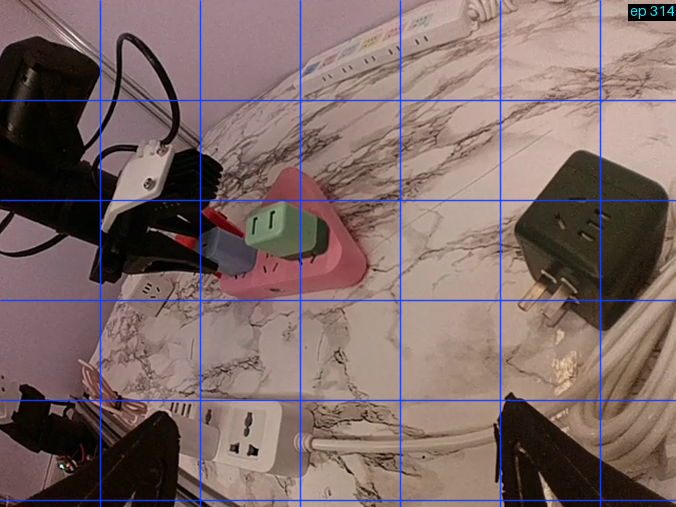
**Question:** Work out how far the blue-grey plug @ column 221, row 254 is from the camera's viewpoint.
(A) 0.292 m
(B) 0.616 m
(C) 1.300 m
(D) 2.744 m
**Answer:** (A) 0.292 m

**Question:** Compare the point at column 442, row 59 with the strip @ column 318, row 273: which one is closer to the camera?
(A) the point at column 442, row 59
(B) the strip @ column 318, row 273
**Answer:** (B) the strip @ column 318, row 273

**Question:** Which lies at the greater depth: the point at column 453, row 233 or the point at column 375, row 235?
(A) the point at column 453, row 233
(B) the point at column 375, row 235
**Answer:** (B) the point at column 375, row 235

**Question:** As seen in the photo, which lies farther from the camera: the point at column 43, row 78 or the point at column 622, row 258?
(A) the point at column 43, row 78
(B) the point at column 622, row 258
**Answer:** (A) the point at column 43, row 78

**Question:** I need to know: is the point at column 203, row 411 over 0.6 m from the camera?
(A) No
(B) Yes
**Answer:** (A) No

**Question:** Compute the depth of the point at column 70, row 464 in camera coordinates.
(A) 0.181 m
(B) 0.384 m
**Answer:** (B) 0.384 m

